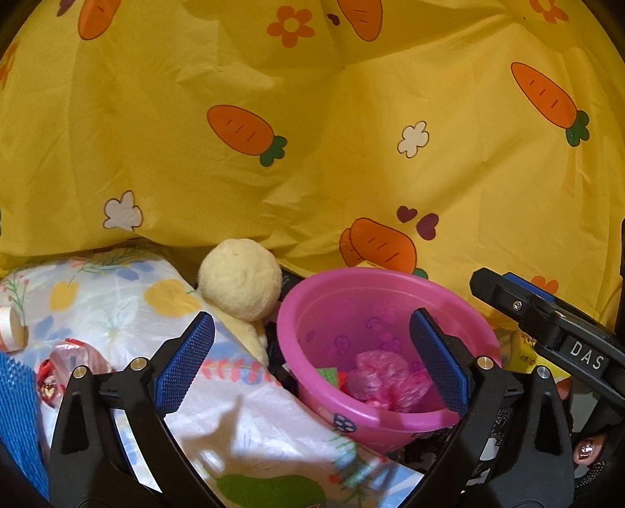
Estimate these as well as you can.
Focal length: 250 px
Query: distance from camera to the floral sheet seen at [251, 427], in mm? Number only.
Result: 171
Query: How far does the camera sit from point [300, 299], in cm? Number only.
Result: 25
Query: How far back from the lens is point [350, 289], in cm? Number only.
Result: 33
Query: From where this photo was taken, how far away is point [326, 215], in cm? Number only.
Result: 51
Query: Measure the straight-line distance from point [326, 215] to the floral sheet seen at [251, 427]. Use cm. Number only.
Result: 42
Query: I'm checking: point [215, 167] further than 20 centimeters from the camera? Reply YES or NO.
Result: YES
